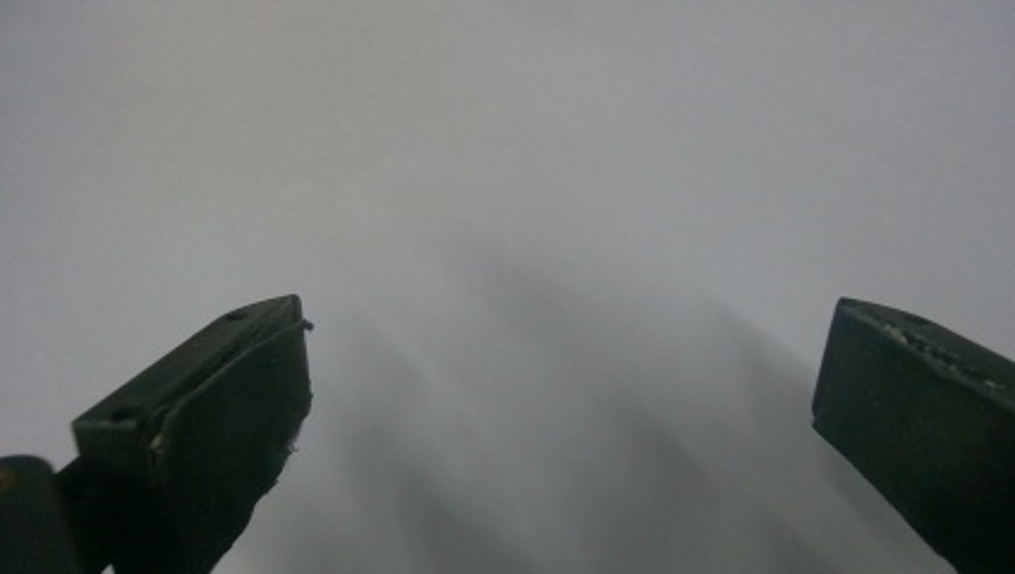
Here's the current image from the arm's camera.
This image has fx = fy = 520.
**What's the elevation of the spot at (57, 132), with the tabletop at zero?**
0.0 centimetres

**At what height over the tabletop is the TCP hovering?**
2.6 centimetres

